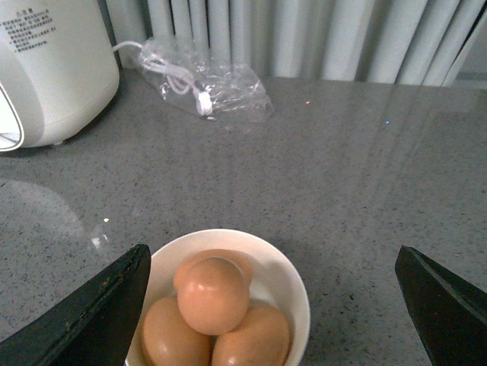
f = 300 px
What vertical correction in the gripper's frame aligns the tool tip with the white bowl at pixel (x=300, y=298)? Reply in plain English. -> The TCP, moving up or down in the gripper frame to center on the white bowl at pixel (x=300, y=298), needs to go 9.2 cm down.
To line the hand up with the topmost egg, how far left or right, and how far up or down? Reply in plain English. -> To aim the arm at the topmost egg, jog it 2.4 cm left and 6.2 cm down.
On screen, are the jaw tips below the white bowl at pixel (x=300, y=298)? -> No.
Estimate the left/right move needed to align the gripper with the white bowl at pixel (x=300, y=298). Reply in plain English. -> The lateral offset of the white bowl from the gripper fingertips is 2.9 cm right.
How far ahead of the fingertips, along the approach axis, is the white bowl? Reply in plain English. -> The forward distance from the fingertips along the tool axis to the white bowl is 5.8 cm.
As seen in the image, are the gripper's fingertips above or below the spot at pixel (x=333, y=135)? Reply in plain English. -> In the image, the gripper's fingertips are below the spot at pixel (x=333, y=135).
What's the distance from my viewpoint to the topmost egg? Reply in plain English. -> The camera is separated from the topmost egg by 16.4 cm.
